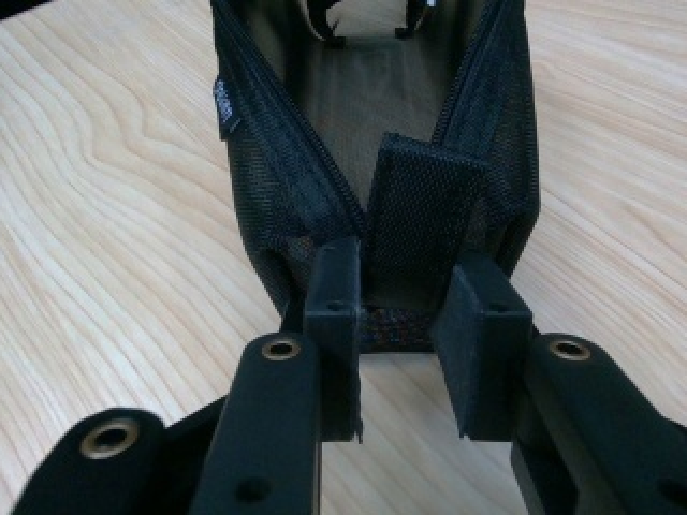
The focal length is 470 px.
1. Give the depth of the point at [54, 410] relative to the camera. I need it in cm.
14.7 cm
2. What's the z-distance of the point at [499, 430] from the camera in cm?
8.1 cm
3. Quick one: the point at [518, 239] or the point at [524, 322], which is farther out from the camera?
the point at [518, 239]
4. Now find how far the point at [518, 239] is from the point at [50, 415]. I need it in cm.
14.8 cm
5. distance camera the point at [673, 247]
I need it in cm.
16.1 cm
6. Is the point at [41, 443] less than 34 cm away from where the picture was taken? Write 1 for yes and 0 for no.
1
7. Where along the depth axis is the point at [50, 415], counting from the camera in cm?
14.6 cm
